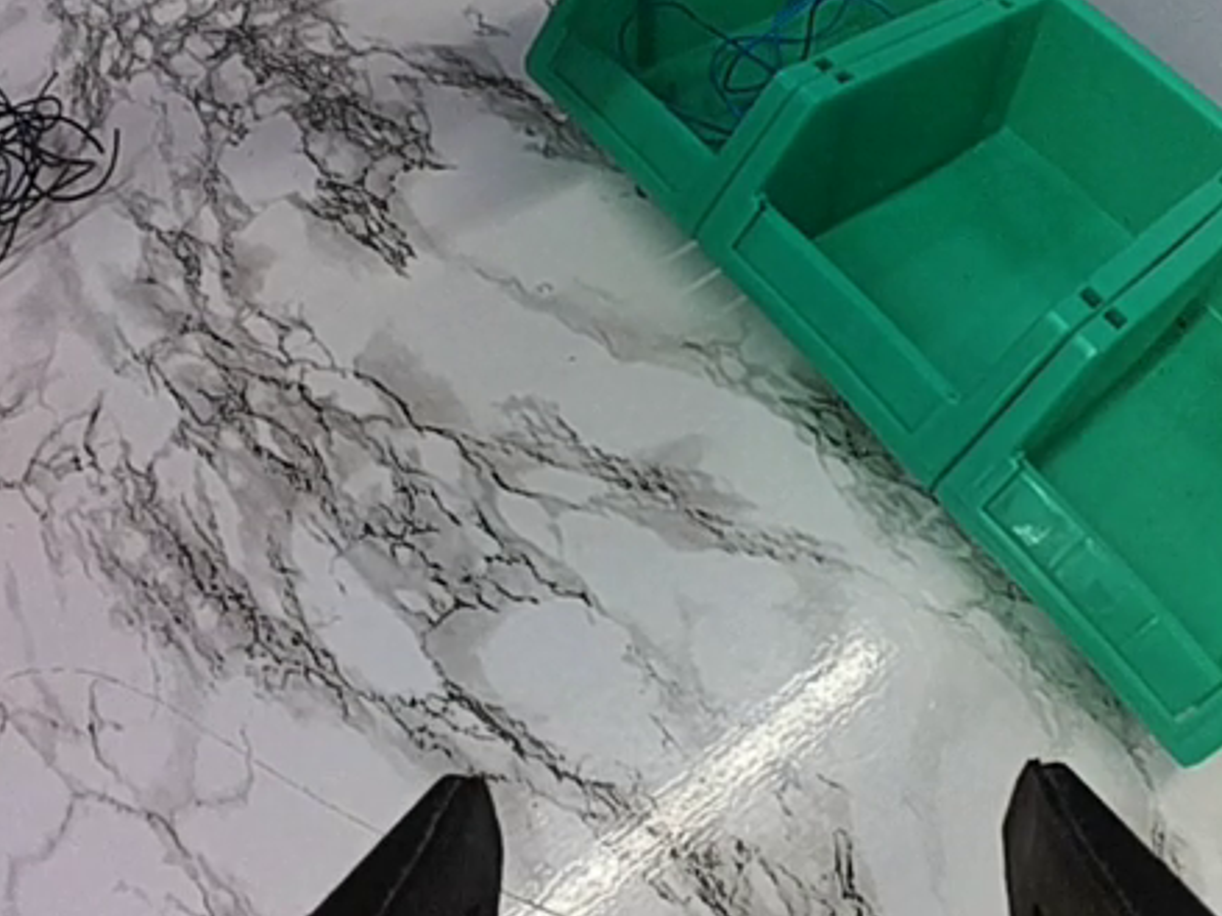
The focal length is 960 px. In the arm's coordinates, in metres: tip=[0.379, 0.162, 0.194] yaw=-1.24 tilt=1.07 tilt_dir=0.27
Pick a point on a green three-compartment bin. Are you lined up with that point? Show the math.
Green three-compartment bin: at (1164, 380)
Where the gripper would land if it went straight down: (687, 889)
Offset right in the picture ≈ 0.183 m
Offset up in the picture ≈ 0.176 m
Picture right, in the arm's axes = (cos(yaw), sin(yaw)) = (cos(-1.24), sin(-1.24)) = (0.325, -0.946)
Picture up, in the arm's axes = (-sin(yaw), cos(yaw)) = (0.946, 0.325)
Move = offset right × picture right + offset up × picture up = 0.183 × (0.325, -0.946) + 0.176 × (0.946, 0.325) = (0.226, -0.116) m
New position = tip + move = (0.379, 0.162) + (0.226, -0.116) = (0.605, 0.046) m
Length of the move = √(0.226² + (-0.116)²) = 0.254 m
Lined up (within 0.02 m)? 0.254 ≥ 0.02, so no
